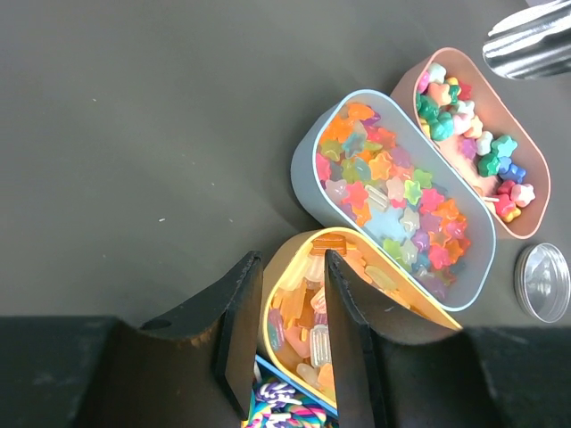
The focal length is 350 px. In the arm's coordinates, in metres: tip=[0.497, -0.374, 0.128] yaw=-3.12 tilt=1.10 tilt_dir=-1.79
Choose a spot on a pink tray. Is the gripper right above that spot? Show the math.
Pink tray: at (498, 120)
Spot straight below the gripper: (232, 266)
Offset right in the image ≈ 0.253 m
Offset up in the image ≈ 0.143 m
Image right, in the arm's axes = (cos(yaw), sin(yaw)) = (cos(-3.12), sin(-3.12)) = (-1.000, -0.022)
Image up, in the arm's axes = (-sin(yaw), cos(yaw)) = (0.022, -1.000)
Move = offset right × image right + offset up × image up = 0.253 × (-1.000, -0.022) + 0.143 × (0.022, -1.000) = (-0.250, -0.149) m
New position = tip + move = (0.497, -0.374) + (-0.250, -0.149) = (0.247, -0.523) m
Length of the move = √((-0.250)² + (-0.149)²) = 0.291 m
Lined up (within 0.02 m)? 0.291 ≥ 0.02, so no
